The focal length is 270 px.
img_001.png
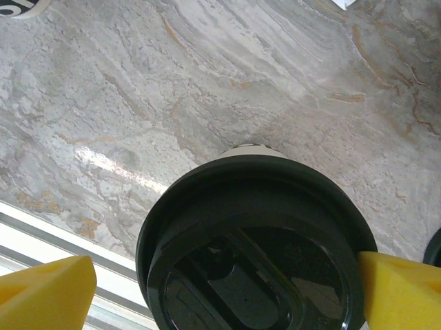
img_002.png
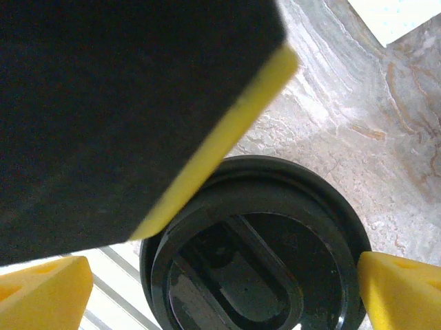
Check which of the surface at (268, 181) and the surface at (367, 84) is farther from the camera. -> the surface at (367, 84)
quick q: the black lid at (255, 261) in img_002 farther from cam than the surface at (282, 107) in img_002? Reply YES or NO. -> NO
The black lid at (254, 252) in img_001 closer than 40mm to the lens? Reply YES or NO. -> NO
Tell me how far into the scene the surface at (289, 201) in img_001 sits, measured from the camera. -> approximately 89mm
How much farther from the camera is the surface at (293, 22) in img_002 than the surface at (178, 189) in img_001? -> 92mm
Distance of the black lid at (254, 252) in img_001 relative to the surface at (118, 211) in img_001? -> approximately 166mm
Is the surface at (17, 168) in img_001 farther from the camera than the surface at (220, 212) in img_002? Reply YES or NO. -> YES
